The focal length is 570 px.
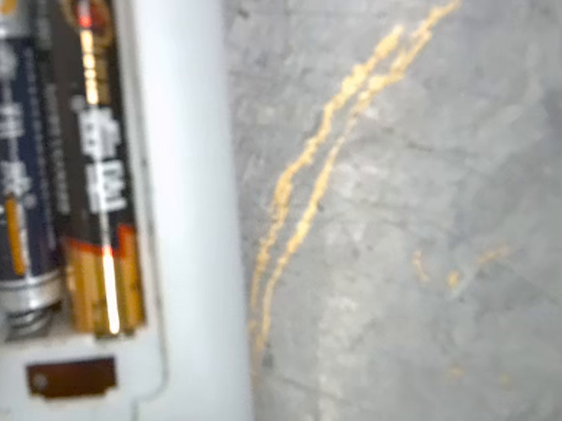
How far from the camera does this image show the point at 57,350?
0.217 ft

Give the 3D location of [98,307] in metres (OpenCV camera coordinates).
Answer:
(-0.022, 0.011, 0.066)

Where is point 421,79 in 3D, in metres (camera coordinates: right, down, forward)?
(0.019, -0.019, 0.096)

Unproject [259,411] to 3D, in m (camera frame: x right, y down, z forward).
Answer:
(-0.005, 0.031, 0.099)

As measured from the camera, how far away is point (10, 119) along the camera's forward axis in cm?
6.1

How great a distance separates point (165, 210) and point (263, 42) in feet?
0.112

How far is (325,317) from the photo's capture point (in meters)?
0.099

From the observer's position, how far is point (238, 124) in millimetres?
90

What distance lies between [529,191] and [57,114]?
0.244 feet

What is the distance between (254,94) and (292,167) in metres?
0.012

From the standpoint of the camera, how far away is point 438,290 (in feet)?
0.337

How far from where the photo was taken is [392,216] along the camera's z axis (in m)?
0.099

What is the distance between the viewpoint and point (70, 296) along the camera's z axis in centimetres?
6.7

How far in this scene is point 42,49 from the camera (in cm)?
6.2

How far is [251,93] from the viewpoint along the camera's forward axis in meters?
0.090
